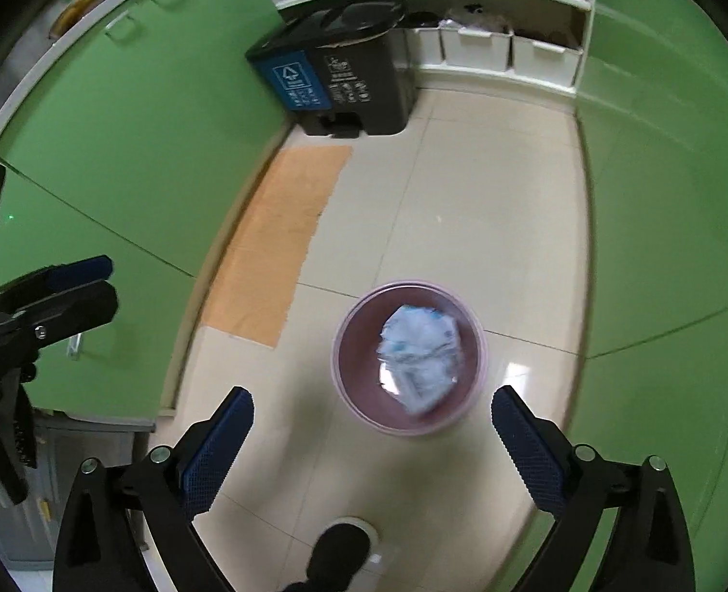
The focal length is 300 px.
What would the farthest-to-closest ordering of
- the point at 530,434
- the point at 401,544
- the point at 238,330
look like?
1. the point at 238,330
2. the point at 401,544
3. the point at 530,434

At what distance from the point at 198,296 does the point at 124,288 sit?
251mm

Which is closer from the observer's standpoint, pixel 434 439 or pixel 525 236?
pixel 434 439

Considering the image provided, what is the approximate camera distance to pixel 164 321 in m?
0.642

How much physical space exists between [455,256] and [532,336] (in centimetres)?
23.4

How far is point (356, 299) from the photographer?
649 millimetres

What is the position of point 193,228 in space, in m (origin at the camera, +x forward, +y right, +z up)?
(0.672, -0.447, 0.180)

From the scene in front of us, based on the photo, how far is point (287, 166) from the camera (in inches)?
33.48

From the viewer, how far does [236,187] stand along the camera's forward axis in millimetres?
779

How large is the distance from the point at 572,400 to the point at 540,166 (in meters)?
0.573

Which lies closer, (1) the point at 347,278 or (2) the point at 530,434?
(2) the point at 530,434

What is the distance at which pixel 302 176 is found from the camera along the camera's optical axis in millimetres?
817

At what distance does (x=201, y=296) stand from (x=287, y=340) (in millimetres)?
318

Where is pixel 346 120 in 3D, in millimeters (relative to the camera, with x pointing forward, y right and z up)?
(786, -55, 533)

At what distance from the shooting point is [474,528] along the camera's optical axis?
1.391ft

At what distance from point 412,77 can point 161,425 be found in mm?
1318

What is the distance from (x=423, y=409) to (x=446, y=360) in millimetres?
94

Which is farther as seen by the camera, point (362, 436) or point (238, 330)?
point (238, 330)

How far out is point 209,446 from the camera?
7.4 cm

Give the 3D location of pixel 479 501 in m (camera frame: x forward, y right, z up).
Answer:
(0.443, 0.222, -0.398)

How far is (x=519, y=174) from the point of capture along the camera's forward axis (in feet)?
2.071

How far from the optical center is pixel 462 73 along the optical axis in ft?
2.341

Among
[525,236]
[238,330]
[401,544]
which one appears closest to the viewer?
[401,544]
